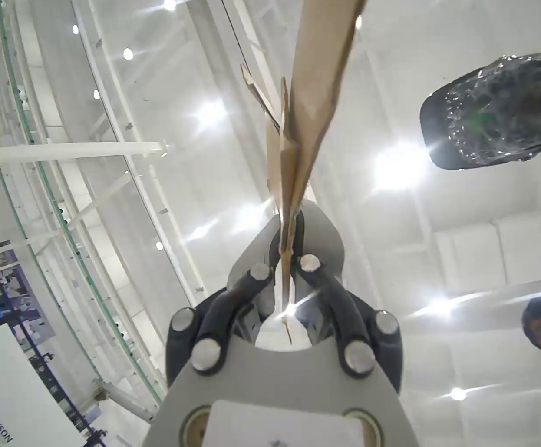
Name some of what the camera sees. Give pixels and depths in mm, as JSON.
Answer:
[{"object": "cardboard", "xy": [313, 102], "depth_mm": 63}]

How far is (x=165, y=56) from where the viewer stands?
3.227m

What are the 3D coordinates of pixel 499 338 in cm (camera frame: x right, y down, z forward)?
(376.8, 190.0, 302.7)

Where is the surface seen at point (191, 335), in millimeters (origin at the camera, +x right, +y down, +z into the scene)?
(-25, 37, 70)

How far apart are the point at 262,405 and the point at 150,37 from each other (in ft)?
15.947

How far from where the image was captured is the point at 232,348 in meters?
0.063

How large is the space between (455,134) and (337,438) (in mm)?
475

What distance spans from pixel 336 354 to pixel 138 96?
4831 millimetres

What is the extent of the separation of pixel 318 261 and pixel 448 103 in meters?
0.453

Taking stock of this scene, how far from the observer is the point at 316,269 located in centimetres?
8.5

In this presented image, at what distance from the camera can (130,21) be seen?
3.129 m

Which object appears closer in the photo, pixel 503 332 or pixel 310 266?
pixel 310 266

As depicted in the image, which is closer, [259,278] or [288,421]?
[288,421]

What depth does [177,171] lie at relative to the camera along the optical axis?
3906 millimetres

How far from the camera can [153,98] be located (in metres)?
3.515

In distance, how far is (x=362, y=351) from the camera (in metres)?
0.058

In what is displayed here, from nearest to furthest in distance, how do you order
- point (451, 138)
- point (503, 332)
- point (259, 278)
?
point (259, 278) → point (451, 138) → point (503, 332)

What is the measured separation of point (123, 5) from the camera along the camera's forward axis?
3.050 m
